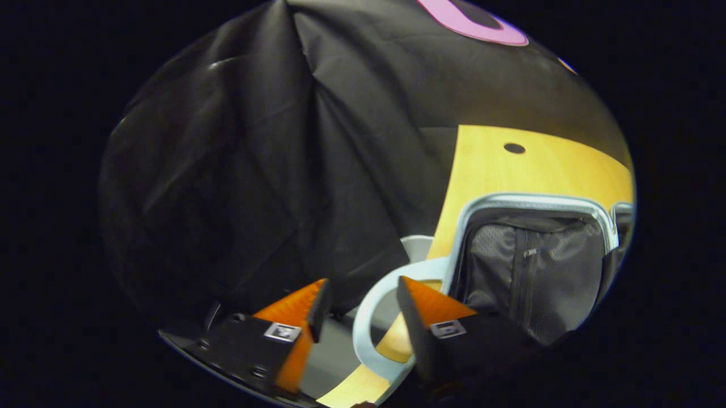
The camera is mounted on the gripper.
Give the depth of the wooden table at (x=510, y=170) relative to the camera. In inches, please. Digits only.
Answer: 10.4
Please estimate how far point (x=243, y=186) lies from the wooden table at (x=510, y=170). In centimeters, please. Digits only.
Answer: 68.7
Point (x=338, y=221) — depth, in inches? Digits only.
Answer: 27.4
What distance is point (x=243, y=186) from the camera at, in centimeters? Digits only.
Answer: 46.3
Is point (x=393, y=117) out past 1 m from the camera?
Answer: nope
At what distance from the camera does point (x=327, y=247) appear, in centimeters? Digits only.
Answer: 70.6
